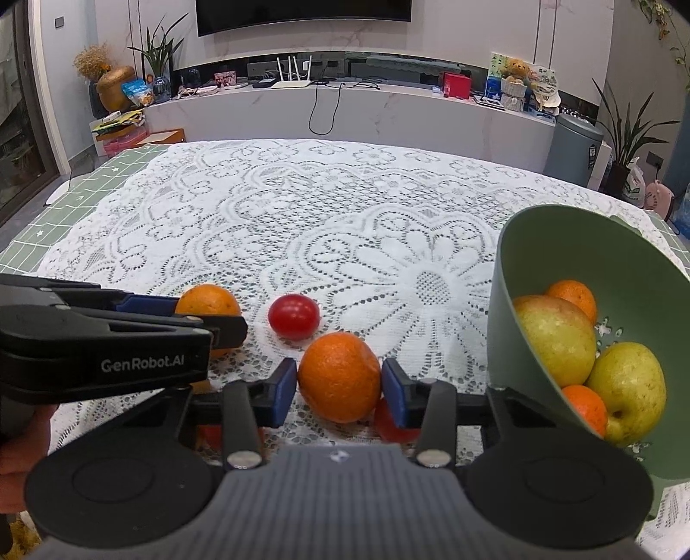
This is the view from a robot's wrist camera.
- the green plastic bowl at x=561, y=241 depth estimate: 19.5 centimeters
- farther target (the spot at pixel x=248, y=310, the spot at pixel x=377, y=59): The spot at pixel x=377, y=59
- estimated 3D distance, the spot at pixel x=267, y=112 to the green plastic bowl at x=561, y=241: 172.2 centimeters
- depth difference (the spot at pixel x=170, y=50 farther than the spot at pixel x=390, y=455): 139.3 centimeters
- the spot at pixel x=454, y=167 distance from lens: 42.0 centimeters
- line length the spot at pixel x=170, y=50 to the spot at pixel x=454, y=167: 213.9 centimeters
